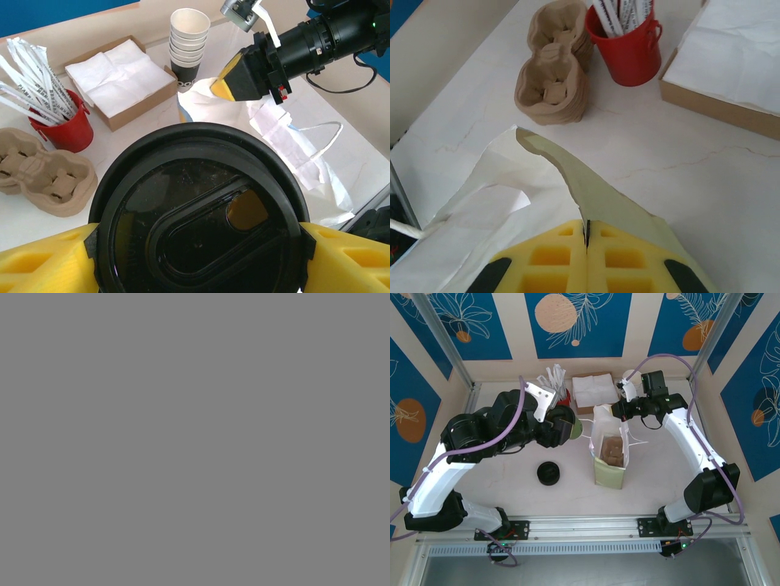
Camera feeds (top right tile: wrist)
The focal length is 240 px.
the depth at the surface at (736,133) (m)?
0.322 m
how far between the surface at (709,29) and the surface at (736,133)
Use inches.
6.0 in
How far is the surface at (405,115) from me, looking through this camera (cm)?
68.6 cm
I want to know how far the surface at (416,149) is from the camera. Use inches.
23.3 in
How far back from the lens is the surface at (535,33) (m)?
0.412 m
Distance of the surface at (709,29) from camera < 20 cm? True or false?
false
